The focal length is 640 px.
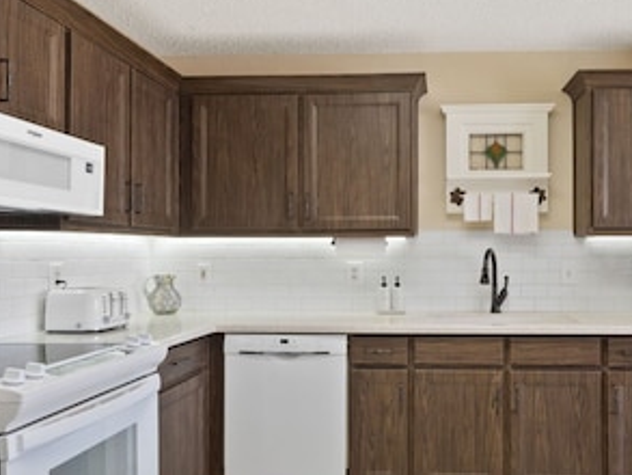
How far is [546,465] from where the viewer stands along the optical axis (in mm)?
3072

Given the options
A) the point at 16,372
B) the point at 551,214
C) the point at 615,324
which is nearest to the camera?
the point at 16,372

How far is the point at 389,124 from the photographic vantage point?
11.7ft

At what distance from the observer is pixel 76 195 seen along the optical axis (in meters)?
2.51

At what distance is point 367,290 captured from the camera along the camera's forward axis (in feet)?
12.7

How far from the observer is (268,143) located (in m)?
3.69

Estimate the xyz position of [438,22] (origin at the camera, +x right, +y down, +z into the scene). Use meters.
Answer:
(0.65, -1.12, 3.31)

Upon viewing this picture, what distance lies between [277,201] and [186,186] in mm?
536

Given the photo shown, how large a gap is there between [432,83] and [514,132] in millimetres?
580

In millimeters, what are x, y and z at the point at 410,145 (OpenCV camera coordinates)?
(538, -508, 3531)

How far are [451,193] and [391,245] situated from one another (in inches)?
18.8

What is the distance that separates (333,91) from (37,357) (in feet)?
6.74

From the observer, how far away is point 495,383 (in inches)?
123

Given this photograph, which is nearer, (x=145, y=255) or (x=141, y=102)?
(x=141, y=102)

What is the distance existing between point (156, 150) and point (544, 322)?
2.20 meters

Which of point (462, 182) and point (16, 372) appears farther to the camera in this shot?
point (462, 182)

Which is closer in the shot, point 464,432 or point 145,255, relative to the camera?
point 464,432

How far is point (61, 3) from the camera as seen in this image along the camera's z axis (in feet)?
8.75

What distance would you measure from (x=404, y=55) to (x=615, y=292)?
1904mm

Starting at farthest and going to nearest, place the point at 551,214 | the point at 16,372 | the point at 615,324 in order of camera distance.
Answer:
the point at 551,214
the point at 615,324
the point at 16,372

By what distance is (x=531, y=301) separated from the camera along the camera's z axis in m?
3.68

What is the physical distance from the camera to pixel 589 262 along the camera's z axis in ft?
11.9

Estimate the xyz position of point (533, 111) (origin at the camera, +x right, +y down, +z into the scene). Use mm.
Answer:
(1295, -746, 3663)
